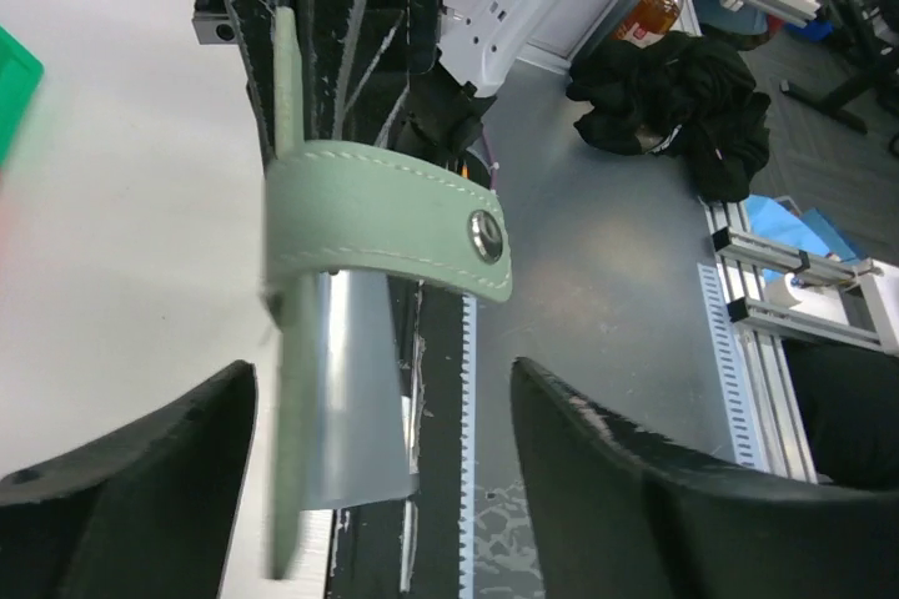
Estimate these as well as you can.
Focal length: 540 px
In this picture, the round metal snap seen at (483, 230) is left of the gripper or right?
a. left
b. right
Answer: b
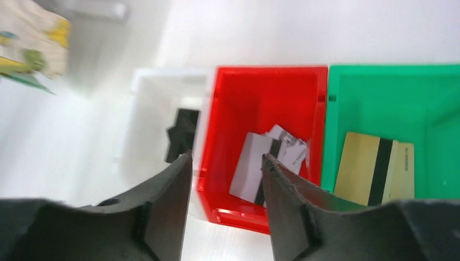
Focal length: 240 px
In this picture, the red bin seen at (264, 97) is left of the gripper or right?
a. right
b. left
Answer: a
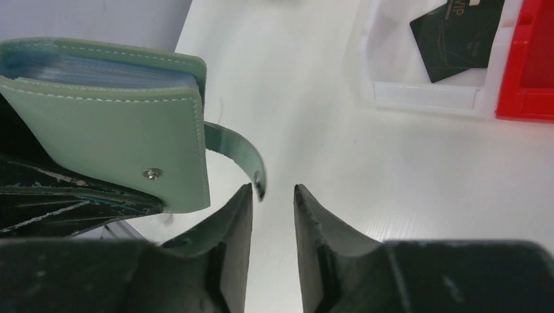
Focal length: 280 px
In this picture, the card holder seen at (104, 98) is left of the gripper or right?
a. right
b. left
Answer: b
